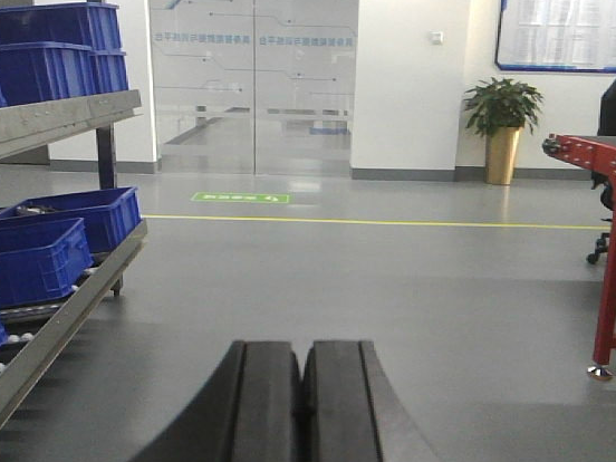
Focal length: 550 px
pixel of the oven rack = not in this picture
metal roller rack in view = yes
